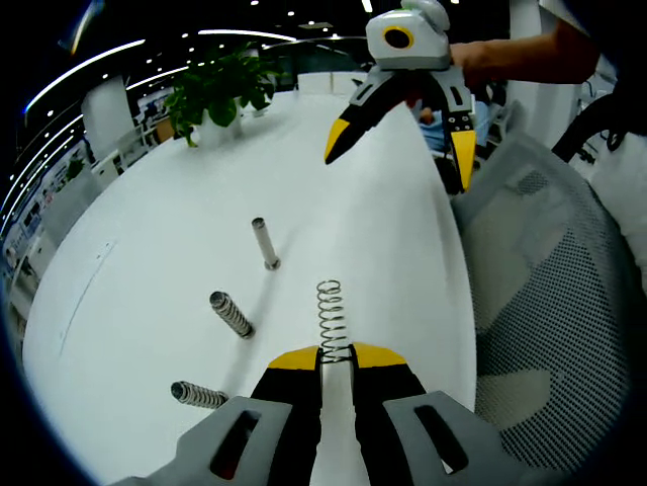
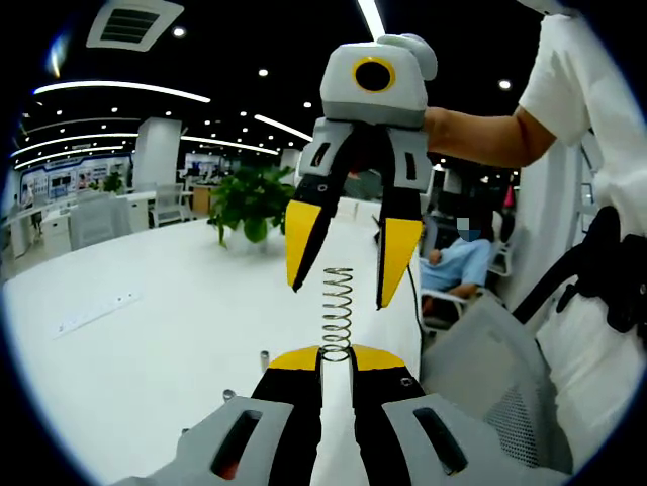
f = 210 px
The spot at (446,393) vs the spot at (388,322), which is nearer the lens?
spot at (446,393)
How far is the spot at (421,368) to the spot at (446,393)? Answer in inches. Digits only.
3.6
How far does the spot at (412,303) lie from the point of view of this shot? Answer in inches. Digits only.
20.3
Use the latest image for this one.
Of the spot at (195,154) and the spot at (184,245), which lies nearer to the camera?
spot at (184,245)
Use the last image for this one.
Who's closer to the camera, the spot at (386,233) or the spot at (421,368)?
spot at (386,233)
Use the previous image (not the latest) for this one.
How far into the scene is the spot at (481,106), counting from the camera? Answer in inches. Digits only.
26.9
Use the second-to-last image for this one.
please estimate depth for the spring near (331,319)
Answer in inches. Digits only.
6.8
